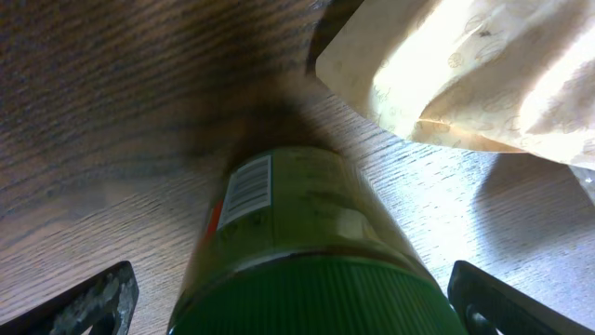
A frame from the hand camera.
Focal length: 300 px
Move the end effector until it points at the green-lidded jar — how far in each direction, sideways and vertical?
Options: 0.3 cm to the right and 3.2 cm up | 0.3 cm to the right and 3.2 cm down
0.3 cm to the right and 3.2 cm up
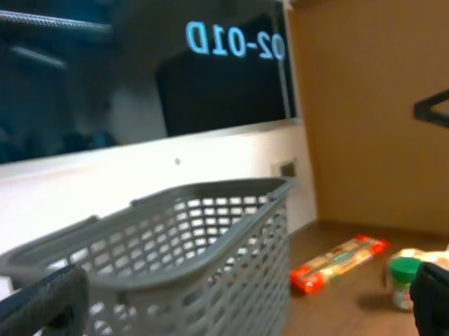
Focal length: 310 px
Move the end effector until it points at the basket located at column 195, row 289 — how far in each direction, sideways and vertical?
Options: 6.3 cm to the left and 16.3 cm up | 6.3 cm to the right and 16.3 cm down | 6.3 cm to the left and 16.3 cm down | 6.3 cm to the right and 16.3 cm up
6.3 cm to the left and 16.3 cm down
